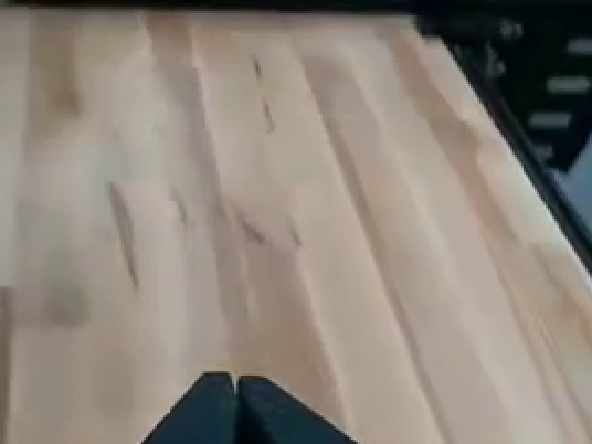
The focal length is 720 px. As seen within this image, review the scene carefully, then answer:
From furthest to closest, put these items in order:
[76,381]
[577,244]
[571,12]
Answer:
1. [571,12]
2. [577,244]
3. [76,381]

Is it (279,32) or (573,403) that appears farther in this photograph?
(279,32)

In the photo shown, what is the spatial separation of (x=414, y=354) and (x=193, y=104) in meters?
0.270

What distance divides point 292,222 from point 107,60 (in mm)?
231

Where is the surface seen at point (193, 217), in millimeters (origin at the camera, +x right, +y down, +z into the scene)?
(-71, -3, 482)

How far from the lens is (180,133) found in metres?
0.545

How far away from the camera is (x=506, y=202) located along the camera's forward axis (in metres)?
0.548

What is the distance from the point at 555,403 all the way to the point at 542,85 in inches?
17.67

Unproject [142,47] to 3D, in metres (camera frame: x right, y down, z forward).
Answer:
(-0.135, -0.151, 0.621)

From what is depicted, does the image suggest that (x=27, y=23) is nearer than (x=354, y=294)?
No

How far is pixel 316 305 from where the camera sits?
44.3 centimetres

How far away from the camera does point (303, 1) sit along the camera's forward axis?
27.24 inches

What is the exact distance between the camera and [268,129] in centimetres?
56.7

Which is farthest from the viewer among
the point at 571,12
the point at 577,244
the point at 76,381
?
the point at 571,12

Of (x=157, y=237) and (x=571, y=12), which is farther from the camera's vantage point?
(x=571, y=12)

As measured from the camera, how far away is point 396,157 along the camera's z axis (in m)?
0.567

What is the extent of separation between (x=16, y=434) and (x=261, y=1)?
0.474 meters

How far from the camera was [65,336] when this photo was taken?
15.44 inches

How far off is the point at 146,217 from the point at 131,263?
4.4 cm

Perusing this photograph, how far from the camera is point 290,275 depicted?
0.458 meters

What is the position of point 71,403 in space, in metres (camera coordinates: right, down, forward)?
(-0.120, 0.096, 0.362)

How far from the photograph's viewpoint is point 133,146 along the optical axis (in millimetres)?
525

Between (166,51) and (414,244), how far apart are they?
27.8 cm
